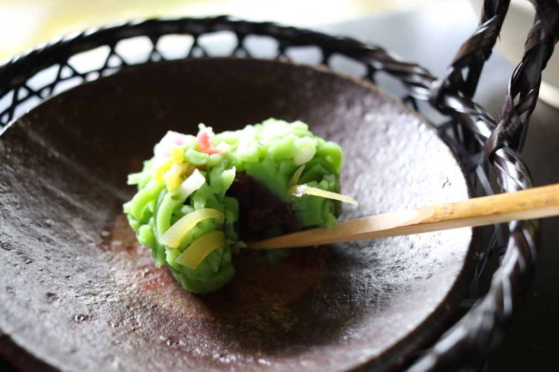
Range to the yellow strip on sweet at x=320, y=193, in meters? About 0.157 meters
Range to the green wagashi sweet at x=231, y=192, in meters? About 0.168 meters
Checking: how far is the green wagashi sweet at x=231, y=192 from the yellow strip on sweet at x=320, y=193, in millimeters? About 22 millimeters
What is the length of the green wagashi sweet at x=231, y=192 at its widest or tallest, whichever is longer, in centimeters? About 4.6 centimeters
